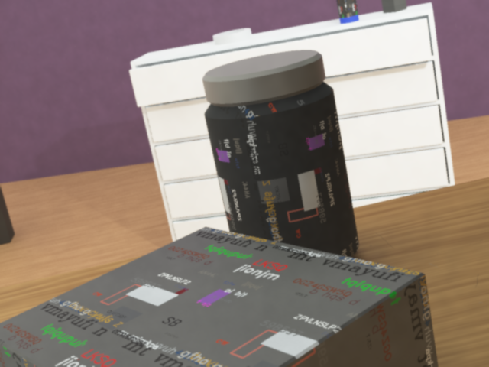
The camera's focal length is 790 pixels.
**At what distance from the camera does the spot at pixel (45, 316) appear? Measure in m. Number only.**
0.310

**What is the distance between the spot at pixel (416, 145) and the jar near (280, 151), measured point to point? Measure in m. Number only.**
1.778

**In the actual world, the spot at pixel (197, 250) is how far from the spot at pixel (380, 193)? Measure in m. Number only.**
1.868

